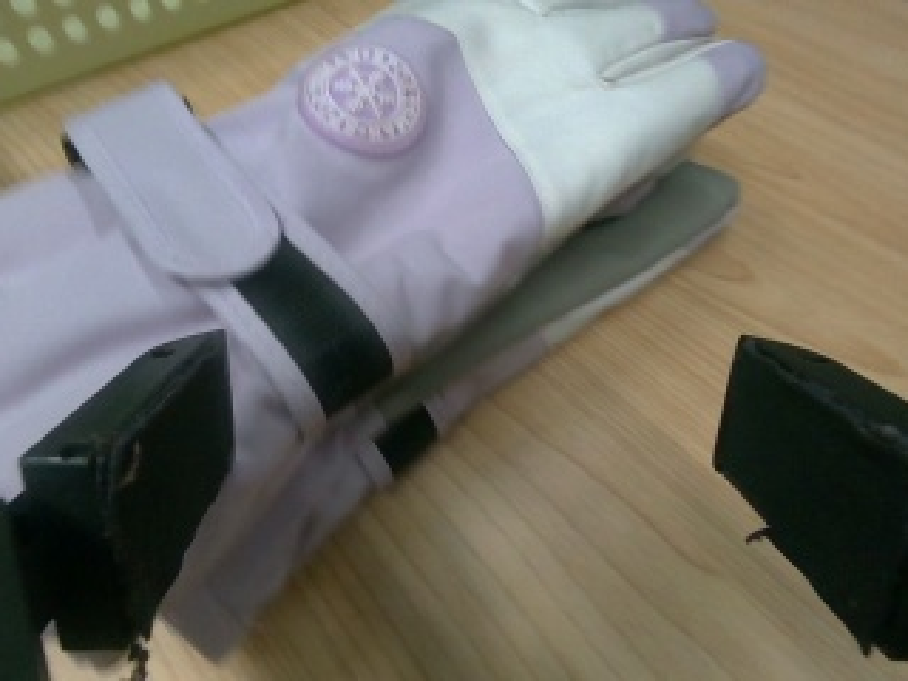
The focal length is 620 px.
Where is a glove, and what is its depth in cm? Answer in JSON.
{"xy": [611, 259], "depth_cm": 18.2}
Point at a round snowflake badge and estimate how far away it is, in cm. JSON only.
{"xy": [361, 106], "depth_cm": 13.9}
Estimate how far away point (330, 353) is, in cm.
11.1
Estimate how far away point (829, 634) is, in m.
0.140
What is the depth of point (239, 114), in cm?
14.6
